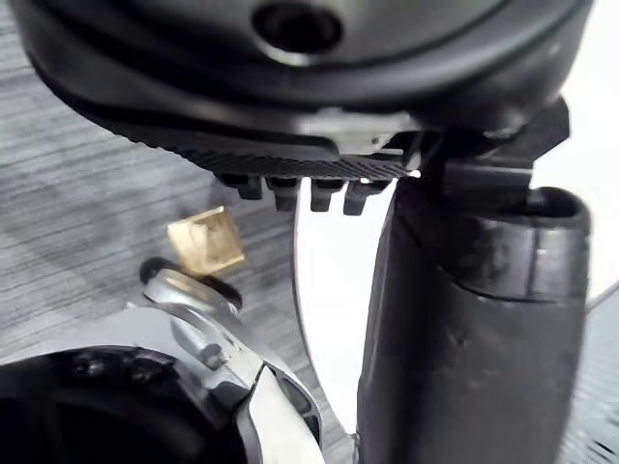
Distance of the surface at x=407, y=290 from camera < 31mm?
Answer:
no
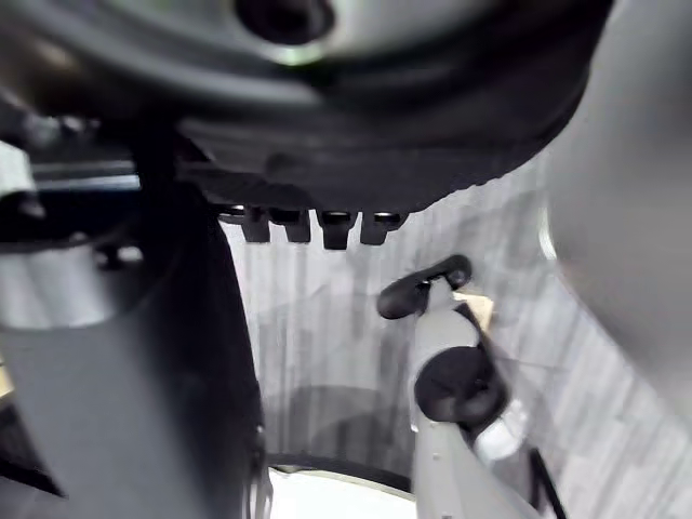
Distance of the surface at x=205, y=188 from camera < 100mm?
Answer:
yes
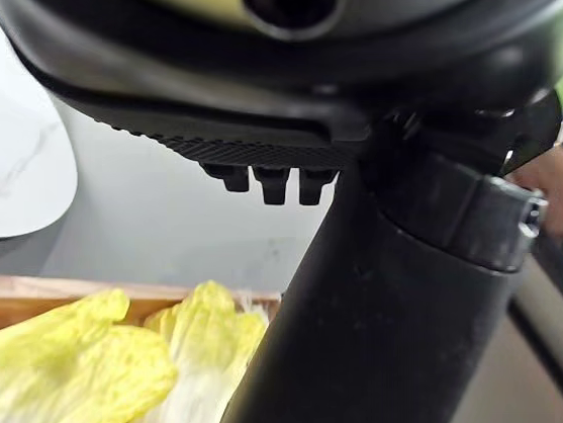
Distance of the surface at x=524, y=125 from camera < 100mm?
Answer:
yes
